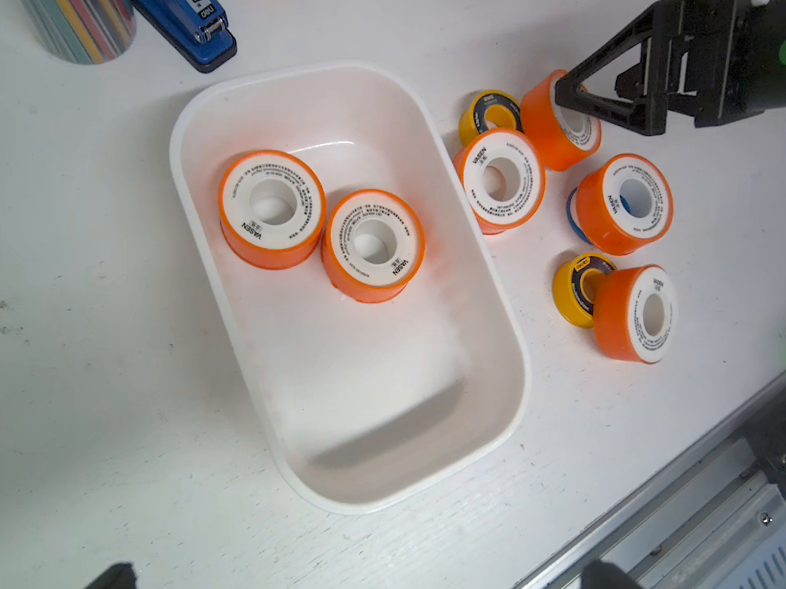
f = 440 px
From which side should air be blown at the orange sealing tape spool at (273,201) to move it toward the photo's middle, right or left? left
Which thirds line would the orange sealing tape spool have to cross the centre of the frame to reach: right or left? right
